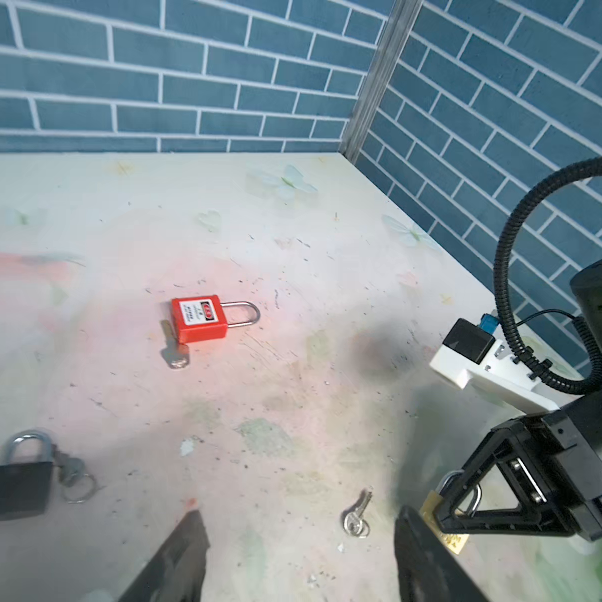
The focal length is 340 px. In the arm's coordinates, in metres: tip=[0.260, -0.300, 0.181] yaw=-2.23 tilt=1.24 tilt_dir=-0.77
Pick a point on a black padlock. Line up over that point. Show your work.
Black padlock: at (16, 482)
Spot straight below the gripper: below the picture
Error right in the picture ≈ -0.128 m
Error up in the picture ≈ 0.053 m
Picture right, in the arm's axes = (cos(yaw), sin(yaw)) = (cos(-2.23), sin(-2.23)) = (-0.612, -0.790)
Picture up, in the arm's axes = (-sin(yaw), cos(yaw)) = (0.790, -0.612)
Move = error right × picture right + error up × picture up = -0.128 × (-0.612, -0.790) + 0.053 × (0.790, -0.612) = (0.120, 0.069) m
Target = tip + move = (0.260, -0.300) + (0.120, 0.069) = (0.380, -0.231) m
Length of the move = √(0.120² + 0.069²) = 0.138 m
Already lined up (within 0.02 m)? 0.138 ≥ 0.02, so no
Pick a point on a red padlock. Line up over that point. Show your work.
Red padlock: at (199, 319)
Spot straight below the gripper: below the picture
Error right in the picture ≈ -0.046 m
Error up in the picture ≈ 0.197 m
Picture right, in the arm's axes = (cos(yaw), sin(yaw)) = (cos(-2.23), sin(-2.23)) = (-0.612, -0.790)
Picture up, in the arm's axes = (-sin(yaw), cos(yaw)) = (0.790, -0.612)
Move = error right × picture right + error up × picture up = -0.046 × (-0.612, -0.790) + 0.197 × (0.790, -0.612) = (0.184, -0.084) m
Target = tip + move = (0.260, -0.300) + (0.184, -0.084) = (0.444, -0.384) m
Length of the move = √(0.184² + (-0.084)²) = 0.202 m
Already lined up (within 0.02 m)? 0.202 ≥ 0.02, so no
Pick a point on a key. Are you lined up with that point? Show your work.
Key: at (356, 515)
Spot straight below the gripper: below the picture
Error right in the picture ≈ 0.109 m
Error up in the picture ≈ 0.058 m
Picture right, in the arm's axes = (cos(yaw), sin(yaw)) = (cos(-2.23), sin(-2.23)) = (-0.612, -0.790)
Picture up, in the arm's axes = (-sin(yaw), cos(yaw)) = (0.790, -0.612)
Move = error right × picture right + error up × picture up = 0.109 × (-0.612, -0.790) + 0.058 × (0.790, -0.612) = (-0.021, -0.122) m
Target = tip + move = (0.260, -0.300) + (-0.021, -0.122) = (0.239, -0.422) m
Length of the move = √((-0.021)² + (-0.122)²) = 0.124 m
Lined up (within 0.02 m)? 0.124 ≥ 0.02, so no
